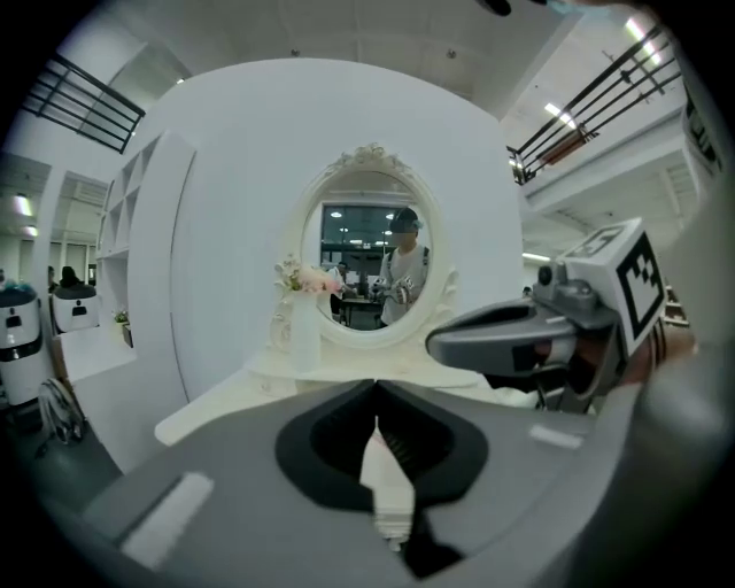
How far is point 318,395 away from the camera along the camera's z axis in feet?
0.271

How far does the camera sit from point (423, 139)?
23.14 inches

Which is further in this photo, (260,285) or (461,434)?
(260,285)

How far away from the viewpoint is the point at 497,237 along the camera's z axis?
608mm

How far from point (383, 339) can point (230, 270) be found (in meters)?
0.692

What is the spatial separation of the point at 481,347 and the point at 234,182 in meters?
1.020

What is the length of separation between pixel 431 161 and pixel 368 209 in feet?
1.151

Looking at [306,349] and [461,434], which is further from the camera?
[306,349]

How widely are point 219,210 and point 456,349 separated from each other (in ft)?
3.254

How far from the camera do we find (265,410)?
61mm

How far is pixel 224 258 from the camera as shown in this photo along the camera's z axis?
61.1cm

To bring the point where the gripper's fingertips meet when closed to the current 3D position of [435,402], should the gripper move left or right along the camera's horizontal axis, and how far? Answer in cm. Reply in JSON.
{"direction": "right", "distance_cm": 2.3}

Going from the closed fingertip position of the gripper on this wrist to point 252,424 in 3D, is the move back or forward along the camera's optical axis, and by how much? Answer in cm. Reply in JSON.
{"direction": "back", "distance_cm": 6.1}

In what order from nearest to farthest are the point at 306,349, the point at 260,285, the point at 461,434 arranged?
the point at 461,434, the point at 306,349, the point at 260,285

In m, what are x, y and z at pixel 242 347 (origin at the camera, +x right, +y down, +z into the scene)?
(-0.551, 0.225, 0.628)

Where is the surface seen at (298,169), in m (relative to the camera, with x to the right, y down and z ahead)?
(-0.300, -0.519, 0.587)

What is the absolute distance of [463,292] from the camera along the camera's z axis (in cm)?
60.4

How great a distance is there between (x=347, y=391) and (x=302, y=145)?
2.991 ft

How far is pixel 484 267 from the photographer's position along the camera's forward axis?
60.5cm

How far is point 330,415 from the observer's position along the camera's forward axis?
6.6 centimetres

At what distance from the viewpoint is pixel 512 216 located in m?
0.609

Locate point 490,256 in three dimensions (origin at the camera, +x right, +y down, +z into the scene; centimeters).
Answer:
(48.3, -15.6, 60.6)

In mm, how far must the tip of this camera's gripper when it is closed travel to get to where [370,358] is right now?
491

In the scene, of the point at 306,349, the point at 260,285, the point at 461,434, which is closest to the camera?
the point at 461,434

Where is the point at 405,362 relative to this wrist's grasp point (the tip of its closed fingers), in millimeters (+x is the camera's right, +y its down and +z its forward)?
(114, 181, 464)

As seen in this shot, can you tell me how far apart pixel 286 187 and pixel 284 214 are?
0.383 feet
